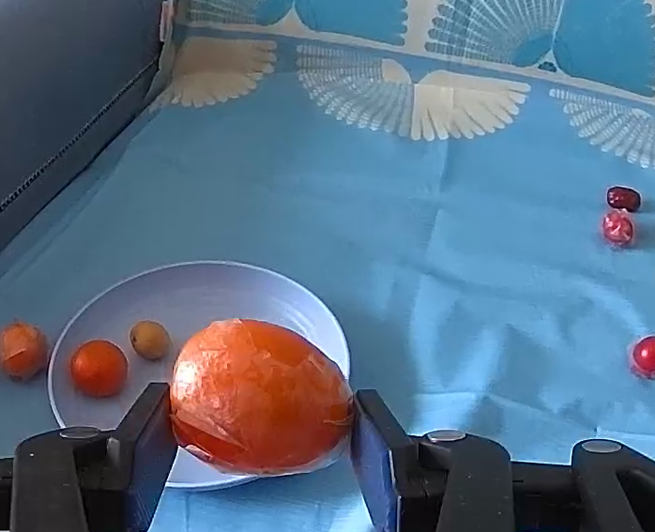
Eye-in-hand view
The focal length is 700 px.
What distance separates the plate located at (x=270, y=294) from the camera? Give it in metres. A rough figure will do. 0.51 m.
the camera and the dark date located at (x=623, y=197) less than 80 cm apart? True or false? True.
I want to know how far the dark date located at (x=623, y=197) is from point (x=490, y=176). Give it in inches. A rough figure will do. 5 in.
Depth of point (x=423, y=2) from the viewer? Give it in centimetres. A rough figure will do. 75 cm.
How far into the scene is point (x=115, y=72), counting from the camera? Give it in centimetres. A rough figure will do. 71 cm.
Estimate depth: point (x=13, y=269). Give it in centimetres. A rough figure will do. 52 cm.
